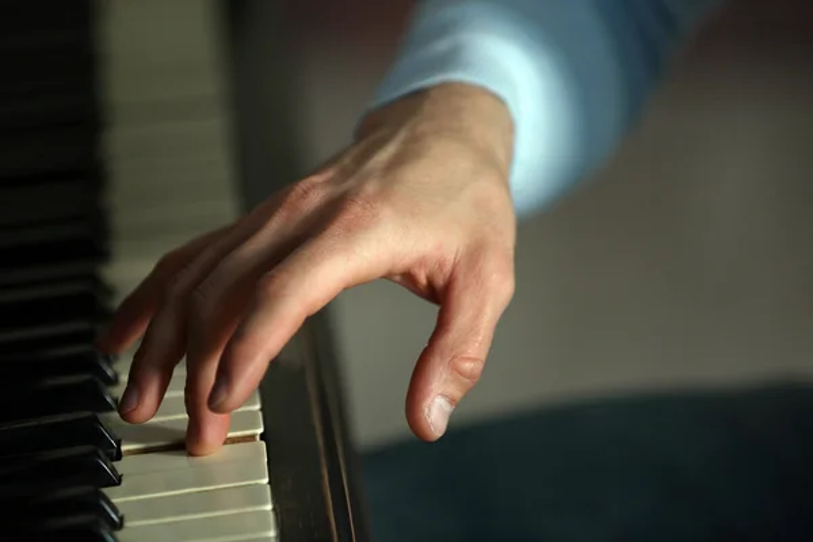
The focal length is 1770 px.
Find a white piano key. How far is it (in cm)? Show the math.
Position in the image: (189, 480)
Endpoints: (105, 492), (267, 469)
Apparent size = sqrt((267 - 105)**2 + (492 - 469)**2) = 164 px
Real size ~ 5.0 cm
Distance = focal length * real size / apparent size = 1770 * 5.0 / 164 = 54.0 cm
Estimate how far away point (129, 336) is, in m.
0.588
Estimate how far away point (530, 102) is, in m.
0.730
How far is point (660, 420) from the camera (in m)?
0.783
